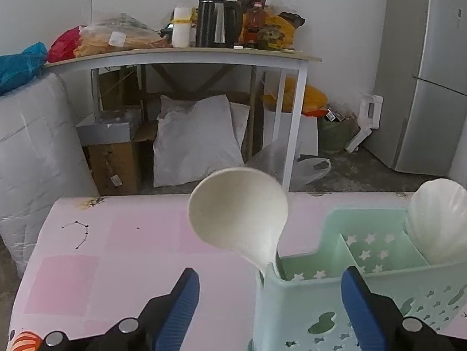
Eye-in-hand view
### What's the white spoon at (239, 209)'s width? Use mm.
approximately 53 millimetres

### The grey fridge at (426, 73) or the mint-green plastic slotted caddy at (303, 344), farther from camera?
the grey fridge

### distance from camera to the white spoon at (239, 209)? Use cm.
approximately 14.9 centimetres

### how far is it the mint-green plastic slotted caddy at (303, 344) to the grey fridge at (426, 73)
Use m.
approximately 1.897 metres

